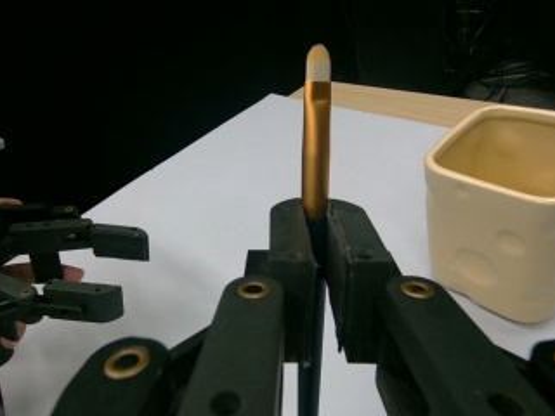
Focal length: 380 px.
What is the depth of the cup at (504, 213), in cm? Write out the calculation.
Actual size ≈ 12.7 cm
Opposite edges: (475, 302), (540, 110)
Size in pixels = sqrt((540 - 475)^2 + (302 - 110)^2) = 203 px
Depth = focal length * actual size / size in pixels = 380 * 12.7 / 203 = 23.8 cm
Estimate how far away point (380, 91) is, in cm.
59.0
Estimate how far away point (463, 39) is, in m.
1.701
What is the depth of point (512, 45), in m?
1.683
